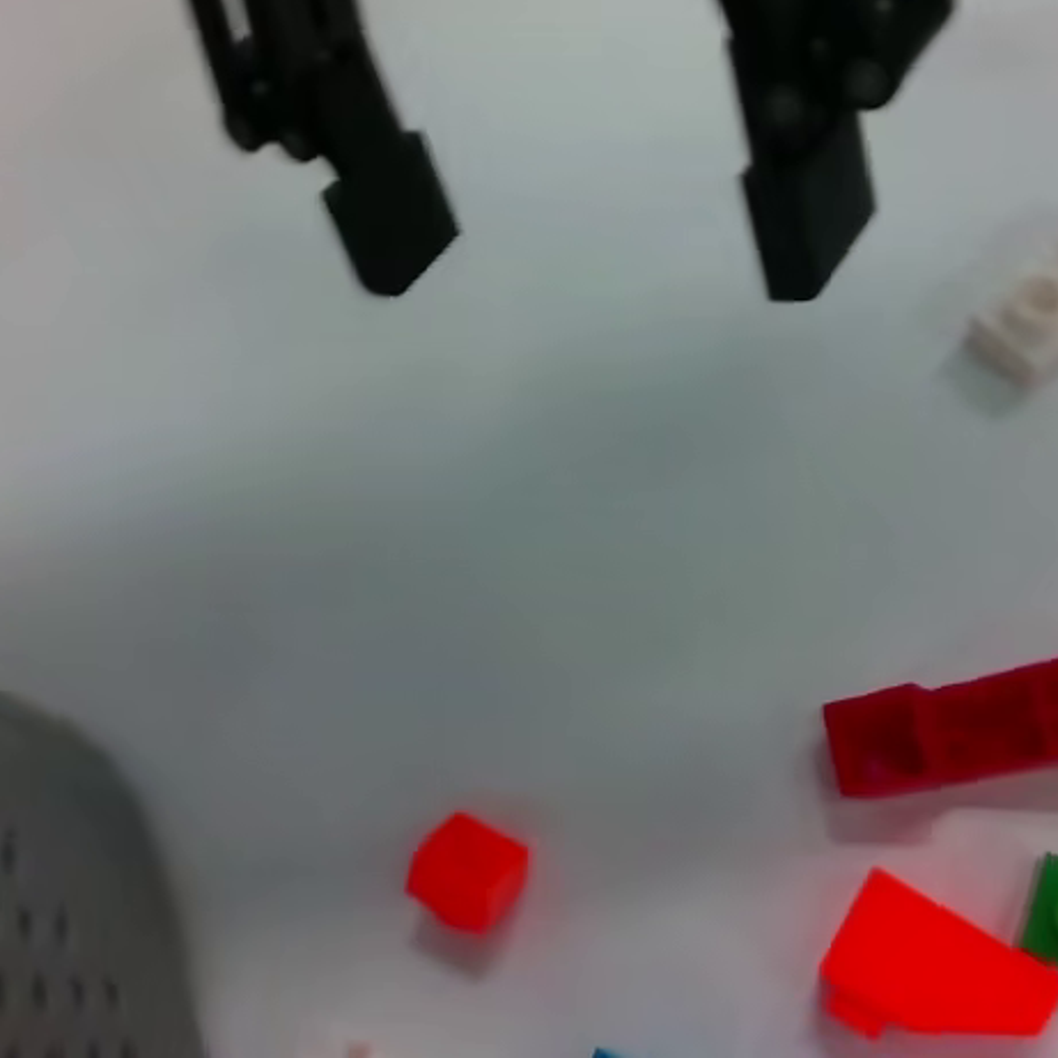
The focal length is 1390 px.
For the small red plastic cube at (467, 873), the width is 2.0 centimetres.
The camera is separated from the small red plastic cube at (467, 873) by 23.7 centimetres.
